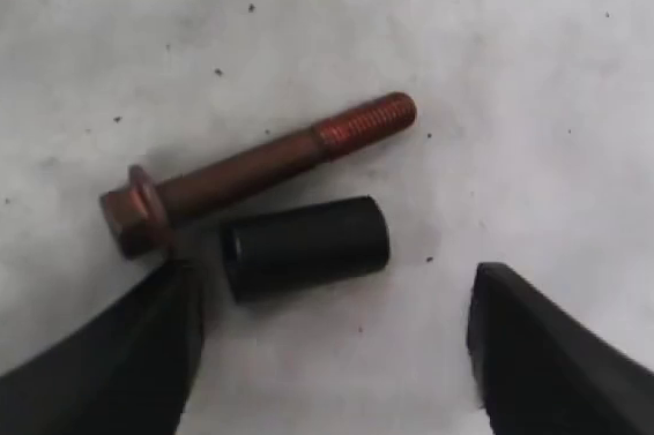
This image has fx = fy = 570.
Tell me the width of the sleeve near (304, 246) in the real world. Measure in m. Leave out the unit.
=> 0.017
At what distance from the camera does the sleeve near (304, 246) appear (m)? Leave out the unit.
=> 0.121
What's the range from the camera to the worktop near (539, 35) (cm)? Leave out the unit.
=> 16.6
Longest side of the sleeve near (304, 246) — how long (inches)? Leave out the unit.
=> 1.4
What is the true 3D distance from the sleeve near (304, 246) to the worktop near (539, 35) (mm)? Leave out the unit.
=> 97
